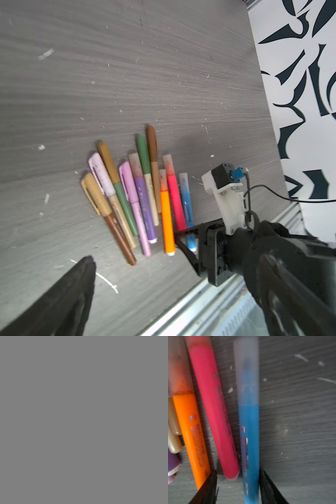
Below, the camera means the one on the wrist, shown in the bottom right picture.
What depth does the camera see the spot at pixel (177, 382) at (mm)?
approx. 57 mm
What depth does the camera see the pens at (212, 408) at (mm)?
approx. 60 mm
What depth does the camera see the blue pen at (249, 437) at (mm)?
approx. 66 mm
What depth does the camera see the orange pen at (191, 430) at (mm)?
approx. 66 mm
What depth does the camera see the spot at pixel (249, 463) at (mm)?
approx. 73 mm
What depth does the camera see the spot at pixel (218, 385) at (mm)?
approx. 60 mm
Could you check which is nearer to the camera, the spot at pixel (210, 355) or the spot at pixel (266, 456)?
the spot at pixel (210, 355)
